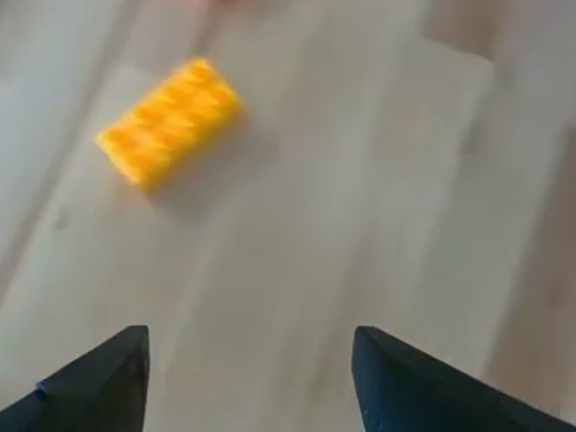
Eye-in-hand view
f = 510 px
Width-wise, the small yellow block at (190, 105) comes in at 34mm.
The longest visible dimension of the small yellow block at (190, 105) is 65mm.
